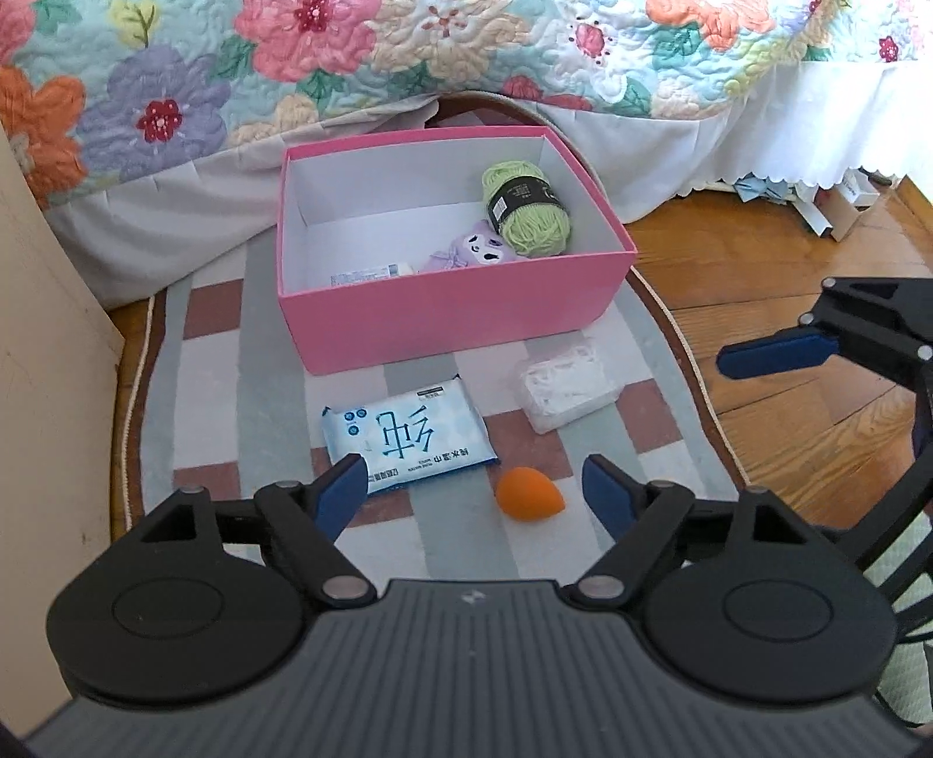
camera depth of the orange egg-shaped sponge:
29.3 centimeters
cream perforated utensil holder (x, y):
Cream perforated utensil holder not visible
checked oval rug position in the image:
column 222, row 397
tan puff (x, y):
No tan puff in view
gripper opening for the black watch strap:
Not visible
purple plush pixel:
column 476, row 251
